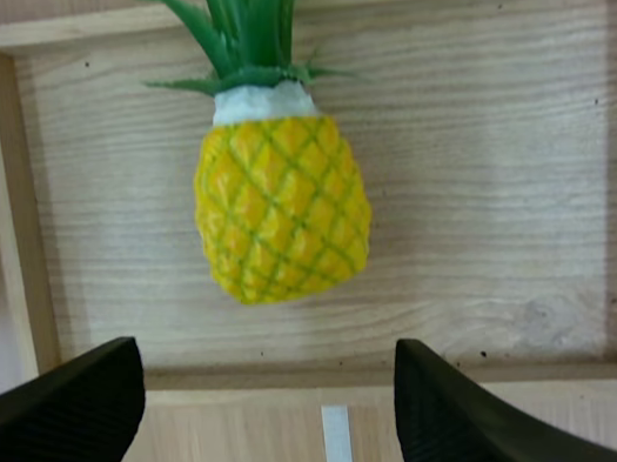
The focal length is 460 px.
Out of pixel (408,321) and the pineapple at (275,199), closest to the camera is the pineapple at (275,199).
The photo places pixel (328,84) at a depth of 180 mm.
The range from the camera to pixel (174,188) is 195 mm.
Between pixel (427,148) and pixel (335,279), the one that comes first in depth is pixel (335,279).
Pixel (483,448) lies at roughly 65 mm from the camera.
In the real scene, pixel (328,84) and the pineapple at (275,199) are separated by 71 mm, point to point.
